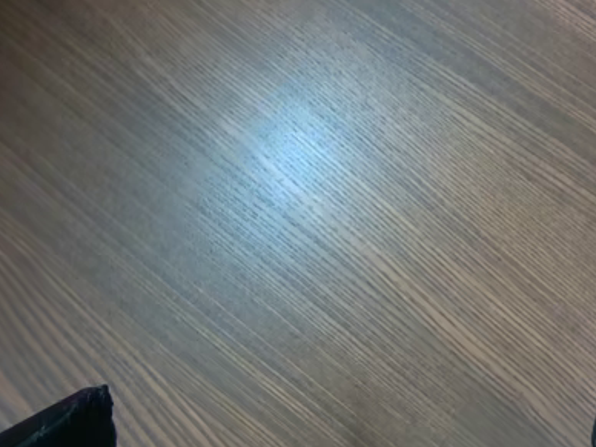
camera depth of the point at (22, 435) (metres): 0.077
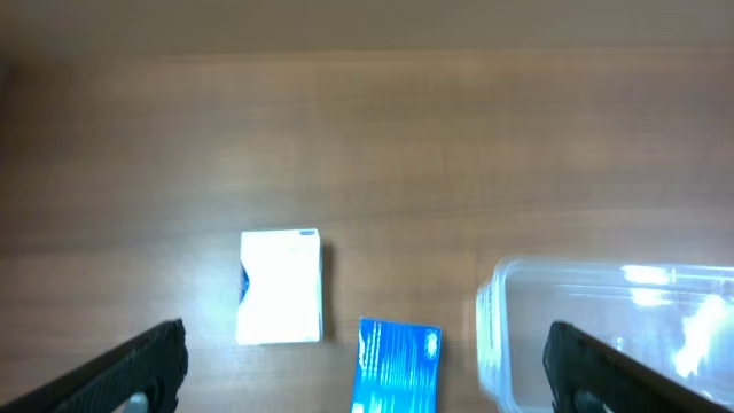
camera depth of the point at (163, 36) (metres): 0.489
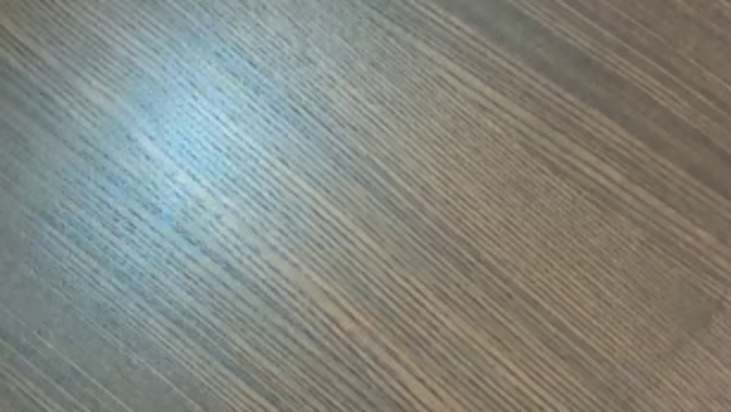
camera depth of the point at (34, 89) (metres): 0.288
